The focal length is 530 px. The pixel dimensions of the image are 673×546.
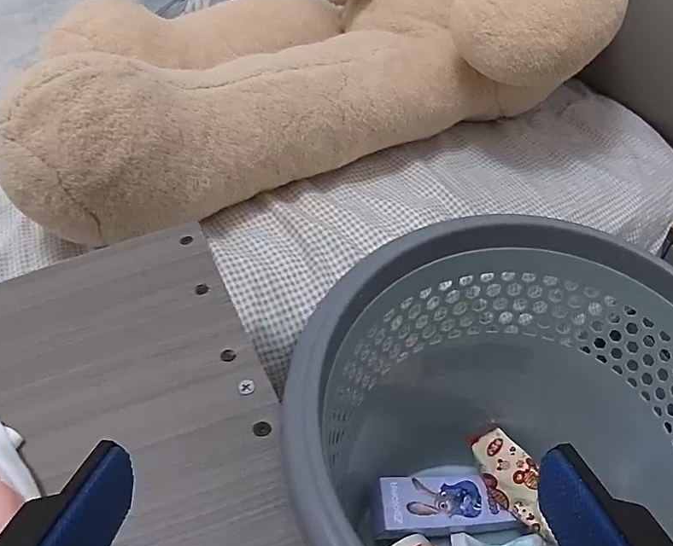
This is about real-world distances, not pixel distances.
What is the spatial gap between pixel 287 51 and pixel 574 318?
0.392 metres

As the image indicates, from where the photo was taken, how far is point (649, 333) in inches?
11.49

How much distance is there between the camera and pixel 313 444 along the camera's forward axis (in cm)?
19.0

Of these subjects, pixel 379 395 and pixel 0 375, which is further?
pixel 379 395

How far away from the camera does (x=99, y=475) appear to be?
9.3 centimetres

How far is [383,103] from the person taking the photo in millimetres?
521

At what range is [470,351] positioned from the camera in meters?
0.354

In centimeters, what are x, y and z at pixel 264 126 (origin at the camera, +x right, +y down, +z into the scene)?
(-6.6, -13.6, 46.9)

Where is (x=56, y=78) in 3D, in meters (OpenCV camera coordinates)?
(-0.210, -0.150, 0.336)

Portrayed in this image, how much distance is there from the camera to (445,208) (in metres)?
0.540

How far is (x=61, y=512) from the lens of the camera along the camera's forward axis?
79 mm

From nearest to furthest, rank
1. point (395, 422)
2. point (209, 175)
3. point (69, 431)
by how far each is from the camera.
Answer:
point (69, 431) → point (395, 422) → point (209, 175)

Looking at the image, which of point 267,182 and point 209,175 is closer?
point 209,175

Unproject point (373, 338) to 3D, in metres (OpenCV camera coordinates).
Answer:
(0.020, 0.036, 0.286)

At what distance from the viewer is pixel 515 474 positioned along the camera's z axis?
15.04 inches

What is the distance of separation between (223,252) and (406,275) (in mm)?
235

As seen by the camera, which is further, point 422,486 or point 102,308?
point 422,486

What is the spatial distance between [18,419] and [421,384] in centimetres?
25.9

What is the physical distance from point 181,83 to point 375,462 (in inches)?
14.41

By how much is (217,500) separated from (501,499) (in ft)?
0.907

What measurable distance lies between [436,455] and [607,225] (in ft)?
1.180

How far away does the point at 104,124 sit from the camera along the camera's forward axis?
350 millimetres

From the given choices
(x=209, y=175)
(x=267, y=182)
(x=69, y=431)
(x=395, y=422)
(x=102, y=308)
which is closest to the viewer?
(x=69, y=431)
